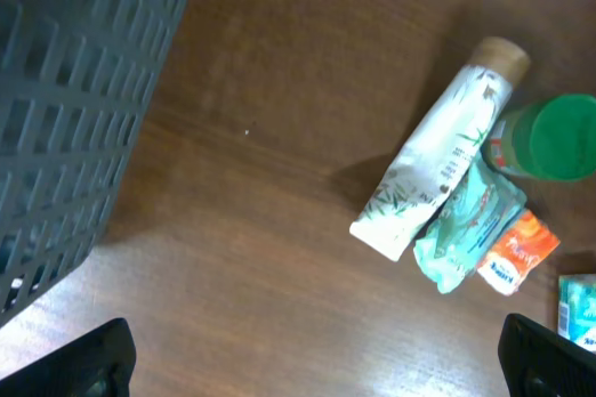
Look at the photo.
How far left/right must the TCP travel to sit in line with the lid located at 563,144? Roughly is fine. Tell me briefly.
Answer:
From here, 186 mm right.
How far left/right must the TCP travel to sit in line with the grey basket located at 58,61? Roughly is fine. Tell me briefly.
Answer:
From here, 121 mm left.
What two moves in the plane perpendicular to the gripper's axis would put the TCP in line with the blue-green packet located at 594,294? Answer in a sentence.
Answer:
Move the gripper 269 mm right and 164 mm down.
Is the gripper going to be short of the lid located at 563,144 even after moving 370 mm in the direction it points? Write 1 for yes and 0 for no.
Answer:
0
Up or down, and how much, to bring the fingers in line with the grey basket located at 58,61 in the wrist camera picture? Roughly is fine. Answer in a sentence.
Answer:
I'd say 58 mm up.
